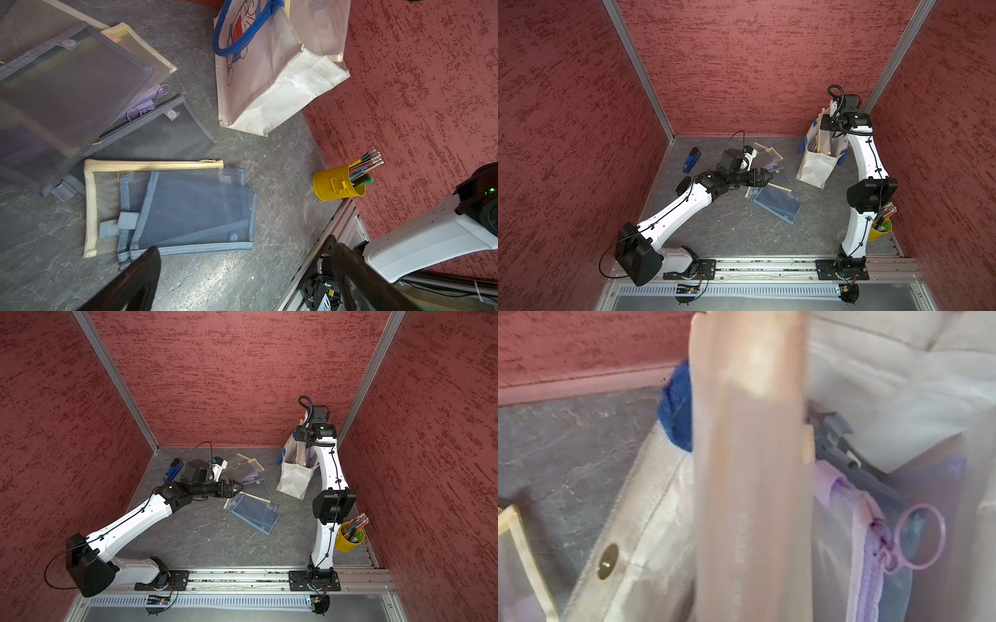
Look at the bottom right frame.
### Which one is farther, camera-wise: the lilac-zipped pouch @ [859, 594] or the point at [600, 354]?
The point at [600, 354] lies farther out.

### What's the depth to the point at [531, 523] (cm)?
I'd estimate 40.4cm.

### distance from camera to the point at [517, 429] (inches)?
It's about 16.8in away.

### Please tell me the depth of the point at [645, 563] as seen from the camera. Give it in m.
That's 0.198m.

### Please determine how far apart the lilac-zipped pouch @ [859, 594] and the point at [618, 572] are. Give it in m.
It comes to 0.100m.

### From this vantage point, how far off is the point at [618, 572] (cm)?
Maybe 18.1cm.

